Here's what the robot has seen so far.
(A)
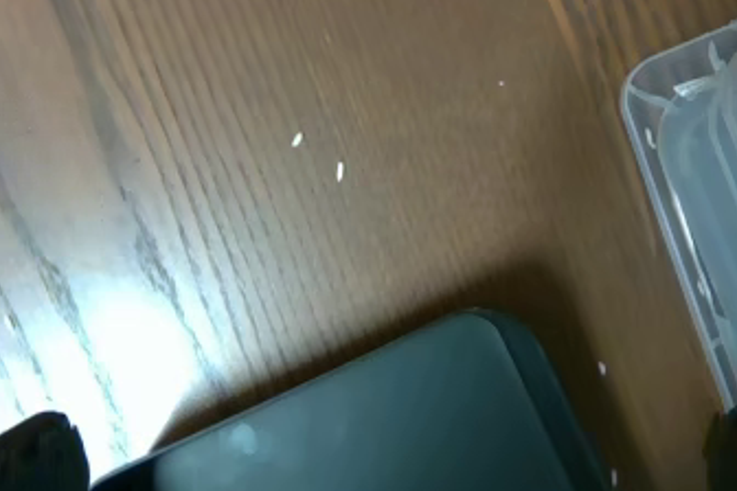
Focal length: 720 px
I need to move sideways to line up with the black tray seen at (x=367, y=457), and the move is 9 millimeters to the left.
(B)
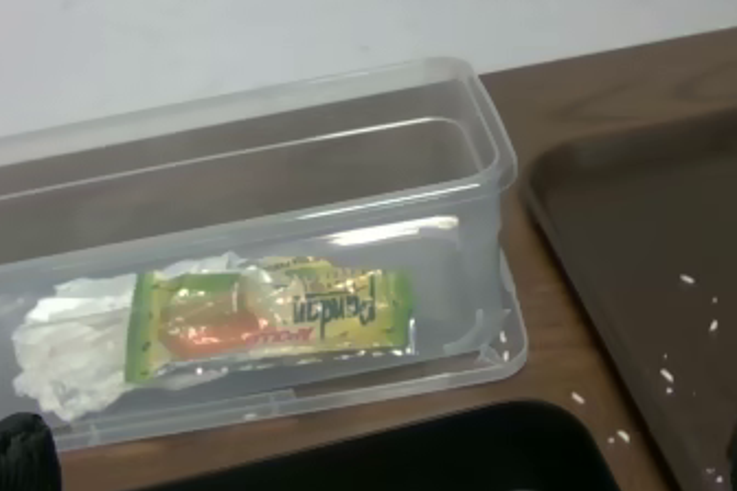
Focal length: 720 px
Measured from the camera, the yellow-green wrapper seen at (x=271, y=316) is 342 millimeters away.
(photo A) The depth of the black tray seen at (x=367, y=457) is 295 millimeters.
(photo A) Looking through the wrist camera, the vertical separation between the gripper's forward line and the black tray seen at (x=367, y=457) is 154 millimeters down.
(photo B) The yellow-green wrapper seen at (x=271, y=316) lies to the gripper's left.
